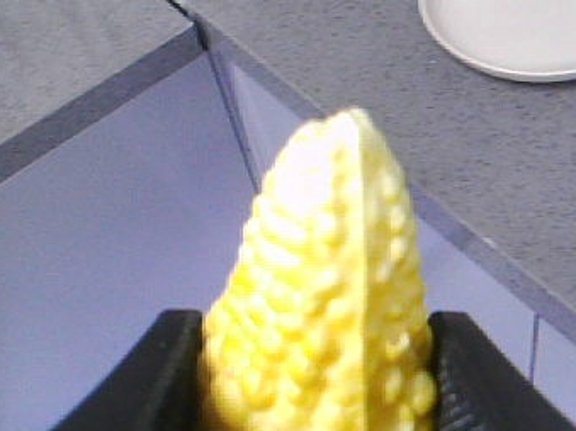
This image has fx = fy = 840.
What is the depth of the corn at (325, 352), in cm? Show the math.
Real span ≈ 2.9 cm
Edges: (203, 352), (429, 352)
Apparent span = 429 - 203 = 226 px
Distance from the camera = focal length · real span / apparent span = 840 · 2.9 / 226 = 10.8 cm
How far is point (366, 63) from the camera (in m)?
0.697
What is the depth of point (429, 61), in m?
0.685
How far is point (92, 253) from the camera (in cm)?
88.1
